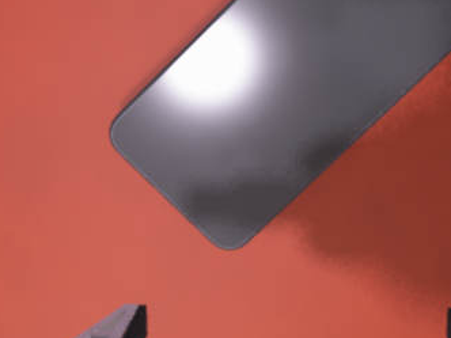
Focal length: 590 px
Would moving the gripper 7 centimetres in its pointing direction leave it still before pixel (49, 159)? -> yes
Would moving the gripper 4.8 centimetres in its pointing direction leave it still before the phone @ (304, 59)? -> yes
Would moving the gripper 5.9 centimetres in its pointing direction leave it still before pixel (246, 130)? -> yes
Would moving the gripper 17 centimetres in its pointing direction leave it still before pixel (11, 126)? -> no
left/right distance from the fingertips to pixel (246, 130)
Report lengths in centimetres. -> 2.1 centimetres to the left
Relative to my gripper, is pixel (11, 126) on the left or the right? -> left
